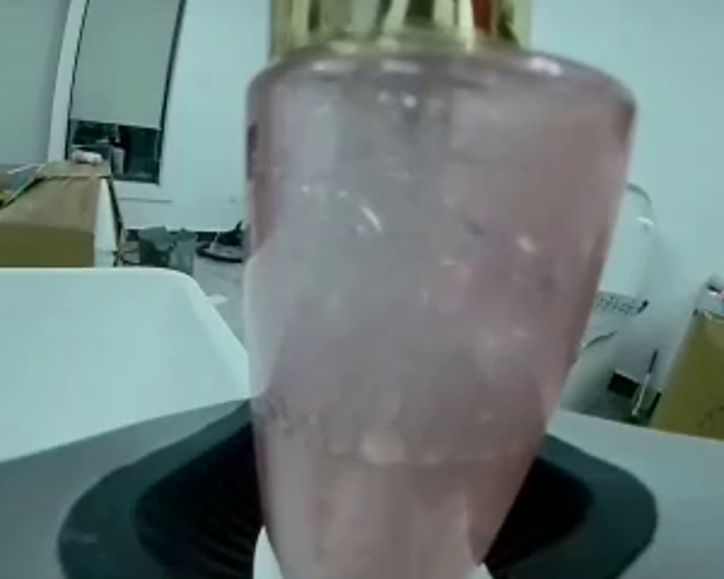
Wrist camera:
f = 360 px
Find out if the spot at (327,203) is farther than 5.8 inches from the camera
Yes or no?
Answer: No.
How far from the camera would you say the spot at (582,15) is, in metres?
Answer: 1.55 metres.
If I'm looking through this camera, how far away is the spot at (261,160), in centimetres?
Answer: 7 centimetres.
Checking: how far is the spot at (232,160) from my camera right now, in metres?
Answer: 3.12 metres.
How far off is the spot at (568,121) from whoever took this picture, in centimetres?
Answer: 6 centimetres.
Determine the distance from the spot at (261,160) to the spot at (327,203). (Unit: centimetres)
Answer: 2 centimetres.
